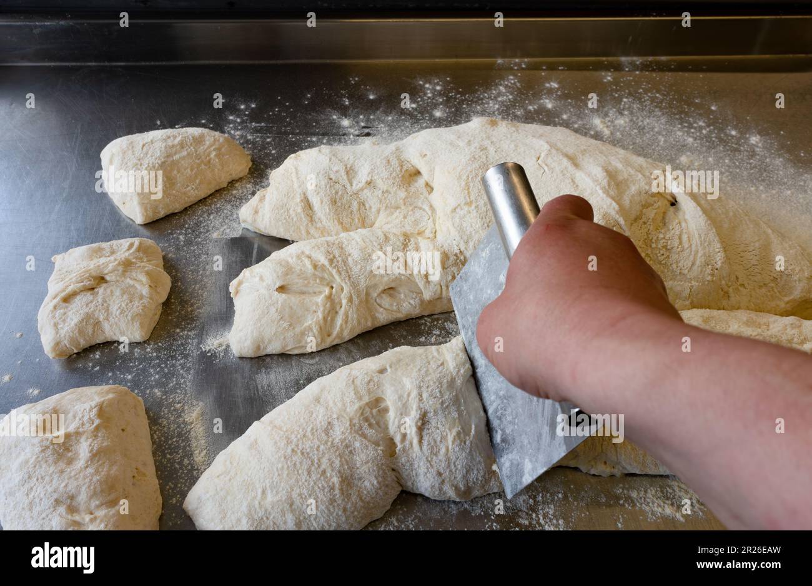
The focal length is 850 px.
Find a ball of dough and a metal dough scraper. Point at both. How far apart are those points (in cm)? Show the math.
Ball of dough: pixel (102, 295), depth ≈ 46.7 cm
Metal dough scraper: pixel (470, 296), depth ≈ 39.8 cm
Offset across the image ≈ 19.6 cm
Depth offset = 46.7 - 39.8 = 6.9 cm
Total distance = sqrt(offset across the image^2 + depth offset^2) = sqrt(19.6^2 + 6.9^2) = 20.8 cm
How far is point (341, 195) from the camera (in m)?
0.500
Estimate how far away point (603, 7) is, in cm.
64.0
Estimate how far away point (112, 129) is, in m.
0.595
